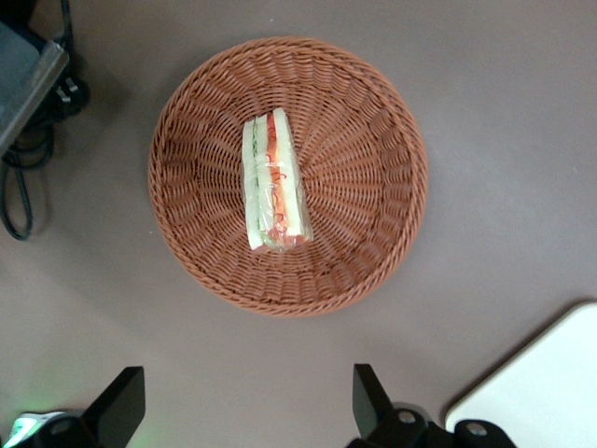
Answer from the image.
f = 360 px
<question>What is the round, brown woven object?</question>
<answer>It is a shallow wicker basket.</answer>
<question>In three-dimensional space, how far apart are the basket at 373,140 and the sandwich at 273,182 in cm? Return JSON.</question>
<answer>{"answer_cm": 13.6}</answer>
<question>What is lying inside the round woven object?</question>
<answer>A wrapped sandwich</answer>
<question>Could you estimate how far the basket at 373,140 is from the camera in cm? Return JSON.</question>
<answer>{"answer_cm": 39.8}</answer>
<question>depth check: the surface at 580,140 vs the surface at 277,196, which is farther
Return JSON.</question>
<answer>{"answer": "surface at 580,140"}</answer>
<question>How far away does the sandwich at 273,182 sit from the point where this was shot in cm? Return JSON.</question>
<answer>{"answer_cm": 33.0}</answer>
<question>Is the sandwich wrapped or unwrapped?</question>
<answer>Wrapped in clear plastic</answer>
